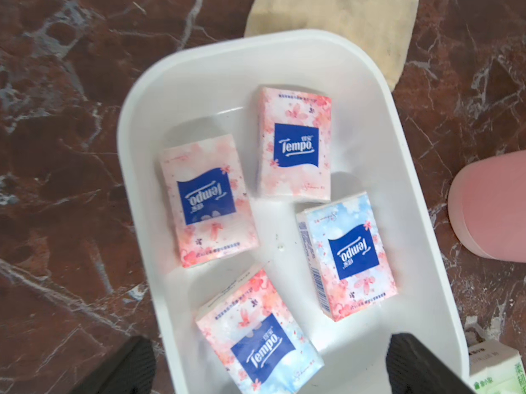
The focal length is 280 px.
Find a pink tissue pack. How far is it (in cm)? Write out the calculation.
Position in the image: (213, 220)
Endpoints: (194, 142), (221, 257)
Size in the image = sqrt((221 - 194)^2 + (257 - 142)^2) = 118 px
Real size ≈ 7.2 cm
Distance = focal length * real size / size in the image = 280 * 7.2 / 118 = 17.1 cm
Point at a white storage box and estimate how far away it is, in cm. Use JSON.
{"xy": [191, 99], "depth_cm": 19.2}
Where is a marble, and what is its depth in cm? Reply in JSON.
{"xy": [17, 31], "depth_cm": 20.4}
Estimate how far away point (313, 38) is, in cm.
17.7
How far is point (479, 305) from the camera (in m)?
0.252
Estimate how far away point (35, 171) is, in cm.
19.6
